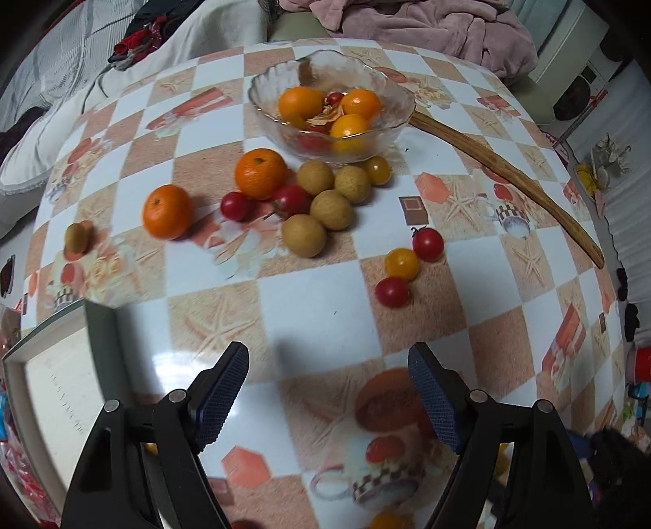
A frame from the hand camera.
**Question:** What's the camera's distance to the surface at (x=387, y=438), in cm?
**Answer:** 13.1cm.

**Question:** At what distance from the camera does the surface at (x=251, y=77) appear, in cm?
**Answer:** 21.6cm.

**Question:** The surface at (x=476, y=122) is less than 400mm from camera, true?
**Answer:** Yes.

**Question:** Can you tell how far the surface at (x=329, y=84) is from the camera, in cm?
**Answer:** 19.9cm.

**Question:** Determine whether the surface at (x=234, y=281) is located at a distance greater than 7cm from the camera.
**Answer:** Yes.

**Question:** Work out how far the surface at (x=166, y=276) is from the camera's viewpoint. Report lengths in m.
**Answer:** 0.148m.

